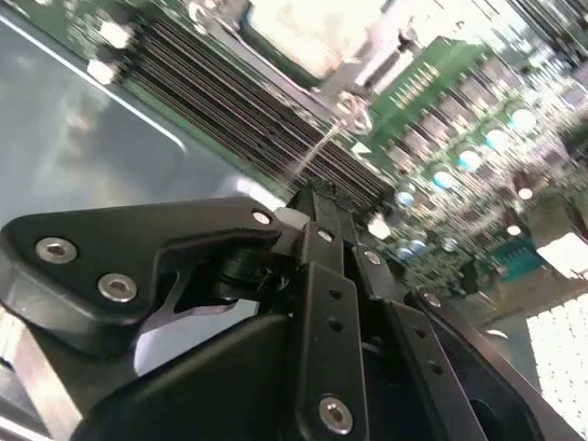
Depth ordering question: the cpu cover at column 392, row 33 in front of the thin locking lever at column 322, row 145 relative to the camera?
Yes

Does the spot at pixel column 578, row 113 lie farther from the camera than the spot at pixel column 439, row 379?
Yes

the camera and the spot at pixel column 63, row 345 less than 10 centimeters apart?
Yes

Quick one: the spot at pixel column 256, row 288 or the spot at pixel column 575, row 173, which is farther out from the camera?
spot at pixel column 575, row 173

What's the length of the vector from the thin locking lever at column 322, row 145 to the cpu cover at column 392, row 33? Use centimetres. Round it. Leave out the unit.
6

